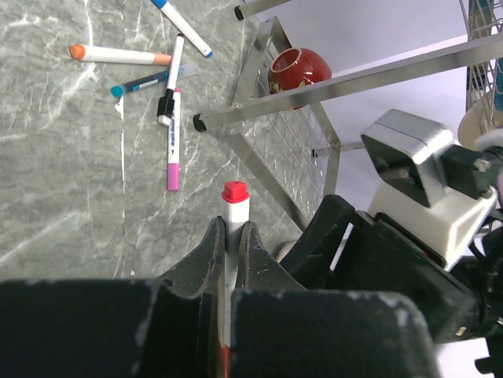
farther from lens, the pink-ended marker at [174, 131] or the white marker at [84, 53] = pink-ended marker
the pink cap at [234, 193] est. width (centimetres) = 1.1
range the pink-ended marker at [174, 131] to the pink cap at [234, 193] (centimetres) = 24.8
